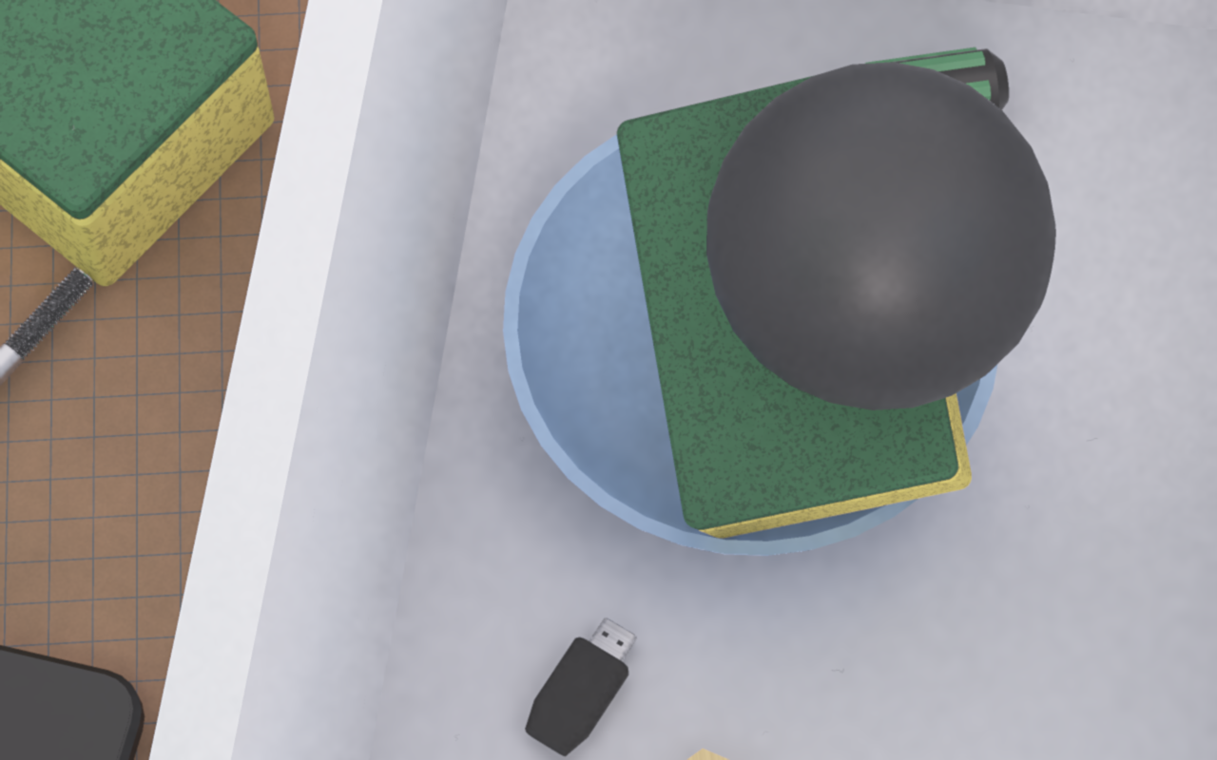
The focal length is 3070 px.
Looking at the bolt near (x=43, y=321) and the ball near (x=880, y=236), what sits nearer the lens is the ball.
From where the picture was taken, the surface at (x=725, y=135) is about 621 millimeters away.
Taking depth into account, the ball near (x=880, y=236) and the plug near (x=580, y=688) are 138 millimeters apart.
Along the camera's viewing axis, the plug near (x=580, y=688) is 634 millimeters out.
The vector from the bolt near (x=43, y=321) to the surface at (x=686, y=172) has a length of 151 millimeters.
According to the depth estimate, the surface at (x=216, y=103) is 664 millimeters from the camera.
